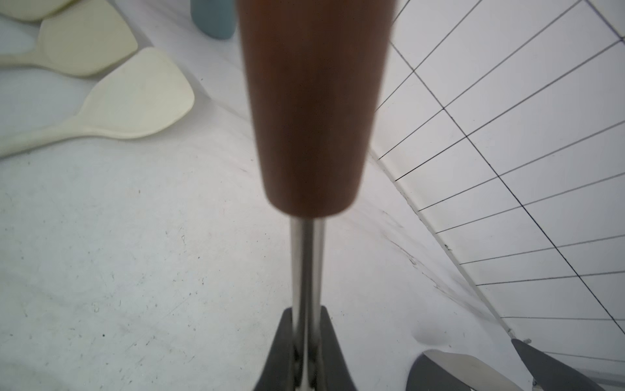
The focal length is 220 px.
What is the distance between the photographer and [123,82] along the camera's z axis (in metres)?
0.251

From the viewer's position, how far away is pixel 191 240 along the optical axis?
0.244 meters

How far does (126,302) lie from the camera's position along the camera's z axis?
202mm

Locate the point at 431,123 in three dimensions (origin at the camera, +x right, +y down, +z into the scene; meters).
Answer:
(0.226, -0.118, 0.387)

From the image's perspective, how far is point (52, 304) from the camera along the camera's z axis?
181mm

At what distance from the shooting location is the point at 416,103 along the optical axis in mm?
388

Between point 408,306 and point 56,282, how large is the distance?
0.417 meters

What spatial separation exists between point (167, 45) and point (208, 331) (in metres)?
0.370

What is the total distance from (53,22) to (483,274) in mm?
755

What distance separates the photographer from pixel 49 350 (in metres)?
0.172

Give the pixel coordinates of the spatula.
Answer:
(311,102)

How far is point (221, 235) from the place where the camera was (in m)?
0.260

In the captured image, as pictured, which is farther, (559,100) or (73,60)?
(559,100)

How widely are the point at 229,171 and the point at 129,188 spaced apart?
108 mm

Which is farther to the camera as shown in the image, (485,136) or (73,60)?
(485,136)

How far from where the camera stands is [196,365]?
0.207 m

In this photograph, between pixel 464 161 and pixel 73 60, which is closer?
pixel 73 60

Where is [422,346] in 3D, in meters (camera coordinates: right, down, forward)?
(0.177, 0.211, 0.327)
